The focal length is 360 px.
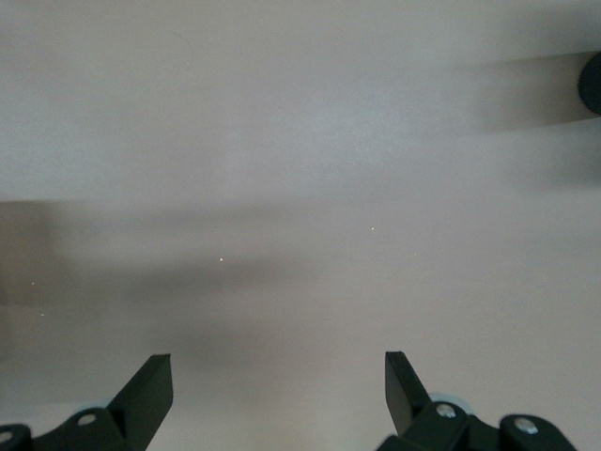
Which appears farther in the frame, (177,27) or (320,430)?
(320,430)

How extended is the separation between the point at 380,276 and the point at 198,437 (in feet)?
1.378

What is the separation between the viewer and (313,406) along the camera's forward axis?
0.614m

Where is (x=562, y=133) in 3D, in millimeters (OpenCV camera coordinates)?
(389, -139, 539)

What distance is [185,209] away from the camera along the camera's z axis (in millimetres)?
559

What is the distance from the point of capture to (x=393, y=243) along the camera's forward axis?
1.861ft

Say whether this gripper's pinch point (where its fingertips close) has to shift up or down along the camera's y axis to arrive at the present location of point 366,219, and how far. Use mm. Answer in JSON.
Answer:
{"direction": "up", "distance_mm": 71}

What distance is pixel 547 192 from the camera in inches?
21.76

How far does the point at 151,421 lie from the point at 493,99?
0.582 meters

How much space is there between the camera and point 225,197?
1.825 ft

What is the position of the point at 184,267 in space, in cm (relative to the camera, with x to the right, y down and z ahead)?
(-18.7, 6.4, 57.5)

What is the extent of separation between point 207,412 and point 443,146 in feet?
1.909

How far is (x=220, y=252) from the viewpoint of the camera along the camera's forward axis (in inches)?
22.46

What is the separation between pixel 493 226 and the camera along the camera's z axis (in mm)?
562

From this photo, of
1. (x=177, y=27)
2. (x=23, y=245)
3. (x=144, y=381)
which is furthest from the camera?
(x=23, y=245)

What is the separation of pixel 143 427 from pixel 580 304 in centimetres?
68.3

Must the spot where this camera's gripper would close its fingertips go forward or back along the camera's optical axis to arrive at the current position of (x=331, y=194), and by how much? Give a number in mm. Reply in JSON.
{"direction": "forward", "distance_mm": 391}

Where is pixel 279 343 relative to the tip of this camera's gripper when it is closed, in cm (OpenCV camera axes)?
(-2.8, 13.1, 43.1)

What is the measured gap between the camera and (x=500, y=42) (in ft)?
1.701

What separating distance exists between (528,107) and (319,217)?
1.144ft

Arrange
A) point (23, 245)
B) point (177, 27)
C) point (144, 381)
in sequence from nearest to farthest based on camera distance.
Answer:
point (144, 381), point (177, 27), point (23, 245)

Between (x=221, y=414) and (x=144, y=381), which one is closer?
(x=144, y=381)

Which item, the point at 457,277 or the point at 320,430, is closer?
the point at 457,277

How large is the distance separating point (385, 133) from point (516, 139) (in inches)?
7.75

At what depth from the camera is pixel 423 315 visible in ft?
1.924

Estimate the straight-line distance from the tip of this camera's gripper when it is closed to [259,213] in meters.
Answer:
0.408

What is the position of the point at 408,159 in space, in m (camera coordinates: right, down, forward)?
(0.158, -0.102, 0.546)
